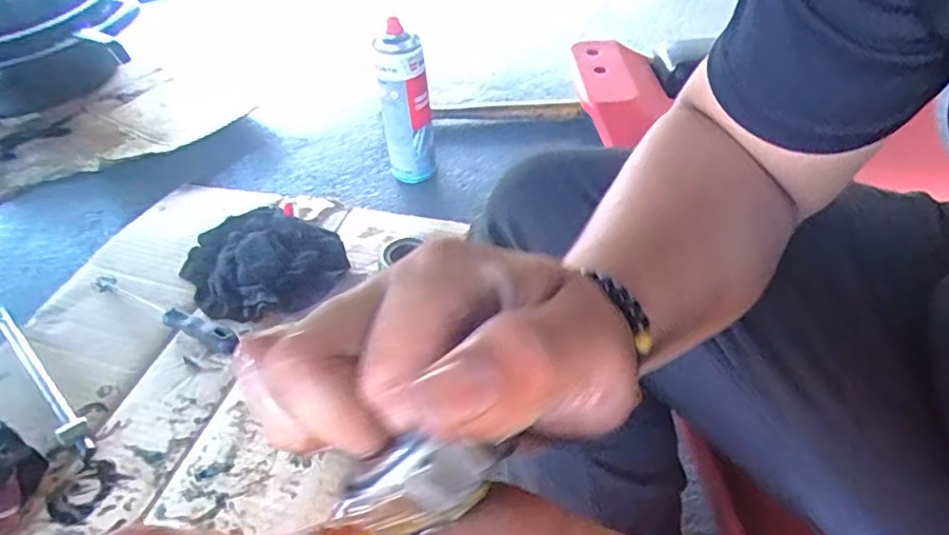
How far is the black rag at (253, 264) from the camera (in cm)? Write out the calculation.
Edges: (180, 270), (350, 270)
True size ≈ 20.2 cm
Apparent size = 350 - 180 = 170 px
Focal length ≈ 620 px
Distance = focal length × true size / apparent size = 620 × 20.2 / 170 = 73.7 cm
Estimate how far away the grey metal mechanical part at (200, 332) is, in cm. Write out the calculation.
Edges: (162, 314), (236, 347)
True size ≈ 8.7 cm
Apparent size = √((236 - 162)² + (347 - 314)²) = 81 px
Distance = focal length × true size / apparent size = 620 × 8.7 / 81 = 66.6 cm
